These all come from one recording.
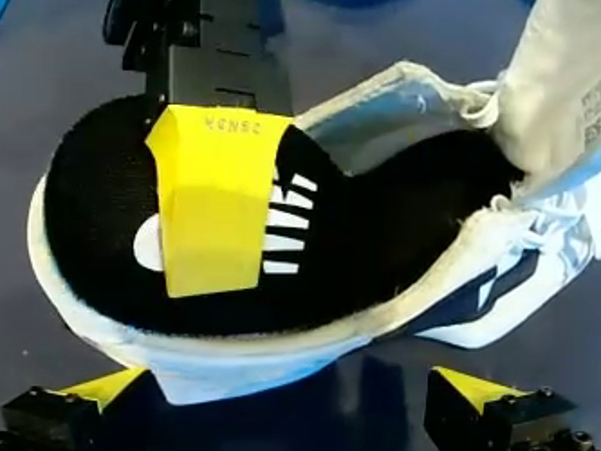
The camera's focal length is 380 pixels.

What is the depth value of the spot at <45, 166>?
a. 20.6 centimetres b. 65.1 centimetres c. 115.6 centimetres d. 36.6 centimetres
a
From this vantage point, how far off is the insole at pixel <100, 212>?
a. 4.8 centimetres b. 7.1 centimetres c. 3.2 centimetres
b
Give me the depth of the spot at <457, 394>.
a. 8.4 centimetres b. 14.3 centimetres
a
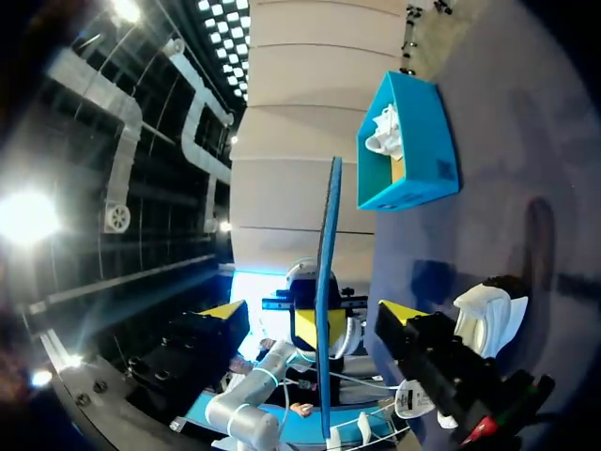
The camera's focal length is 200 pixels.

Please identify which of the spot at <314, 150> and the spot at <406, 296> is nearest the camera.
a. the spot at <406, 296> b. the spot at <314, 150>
a
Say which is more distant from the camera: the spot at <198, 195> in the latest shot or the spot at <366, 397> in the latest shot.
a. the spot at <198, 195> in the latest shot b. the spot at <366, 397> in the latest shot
a
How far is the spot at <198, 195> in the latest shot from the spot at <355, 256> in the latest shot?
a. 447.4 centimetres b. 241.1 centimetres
a
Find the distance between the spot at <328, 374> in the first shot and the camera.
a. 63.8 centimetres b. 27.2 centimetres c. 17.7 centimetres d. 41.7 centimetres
c
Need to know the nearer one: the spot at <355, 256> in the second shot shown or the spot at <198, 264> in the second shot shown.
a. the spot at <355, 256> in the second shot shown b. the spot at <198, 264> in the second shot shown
a
